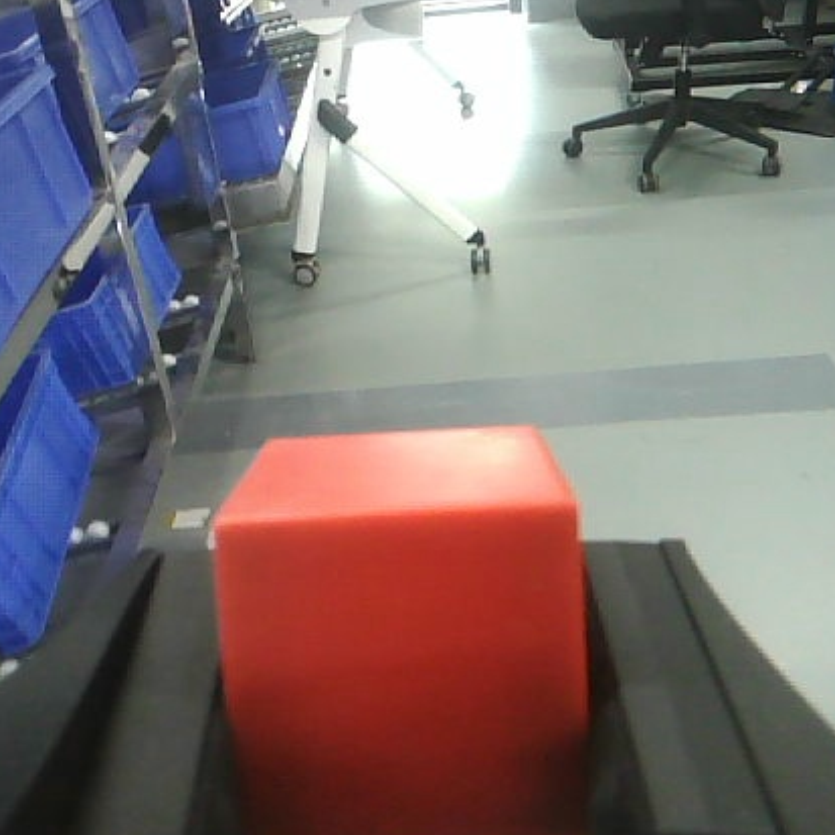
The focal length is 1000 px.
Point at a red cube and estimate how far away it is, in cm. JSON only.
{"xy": [401, 585], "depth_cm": 8.6}
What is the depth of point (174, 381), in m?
1.615
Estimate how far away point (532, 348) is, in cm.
211.4
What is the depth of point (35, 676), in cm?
8.5
